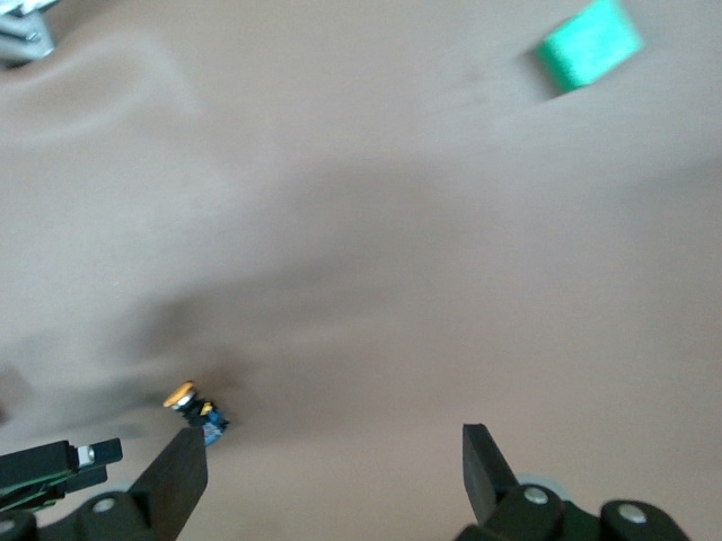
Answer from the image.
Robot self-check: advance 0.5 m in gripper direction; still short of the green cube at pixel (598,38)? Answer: No.
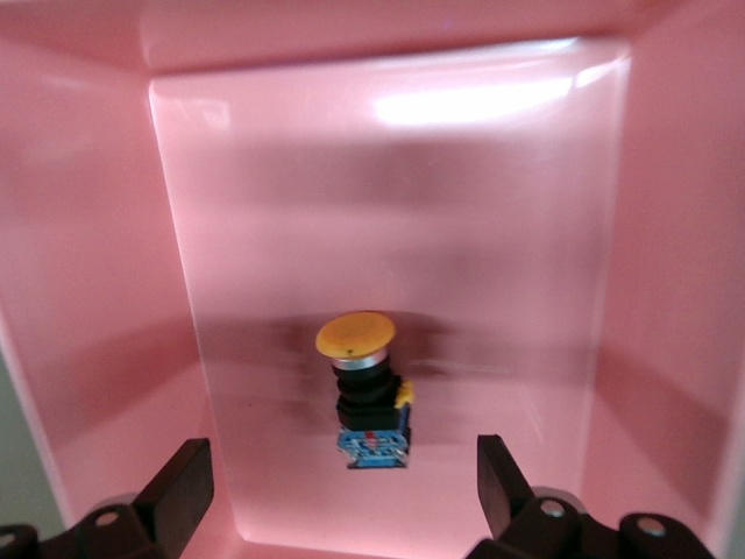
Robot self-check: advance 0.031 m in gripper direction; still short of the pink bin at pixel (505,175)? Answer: Yes.
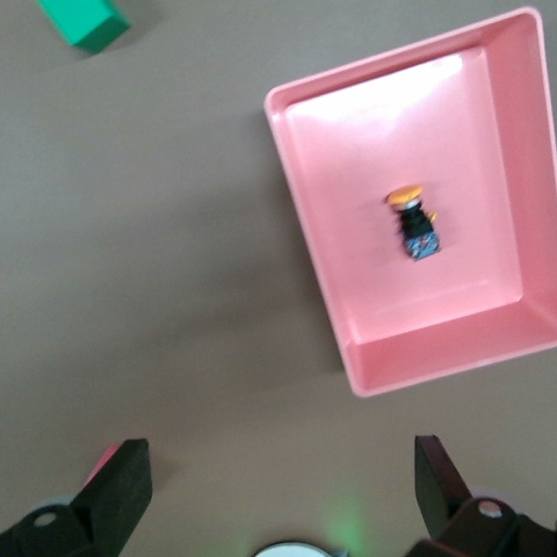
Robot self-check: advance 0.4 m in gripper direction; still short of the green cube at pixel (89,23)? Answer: No.
